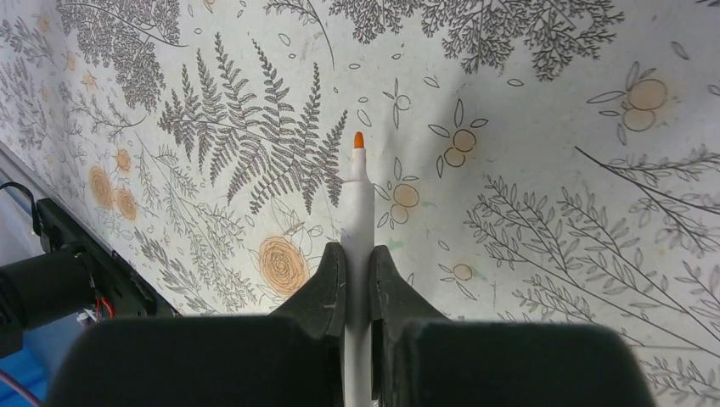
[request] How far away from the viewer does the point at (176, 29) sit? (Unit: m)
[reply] Somewhere near 0.223 m.
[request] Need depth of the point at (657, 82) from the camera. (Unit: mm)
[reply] The depth is 115 mm.
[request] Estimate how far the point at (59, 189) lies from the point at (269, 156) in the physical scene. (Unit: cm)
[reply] About 30.3 cm, straight-line.
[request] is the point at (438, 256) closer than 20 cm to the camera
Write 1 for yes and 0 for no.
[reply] 1
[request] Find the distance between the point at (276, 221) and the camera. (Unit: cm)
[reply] Roughly 21.9 cm.
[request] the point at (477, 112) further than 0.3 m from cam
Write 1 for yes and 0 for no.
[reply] 0
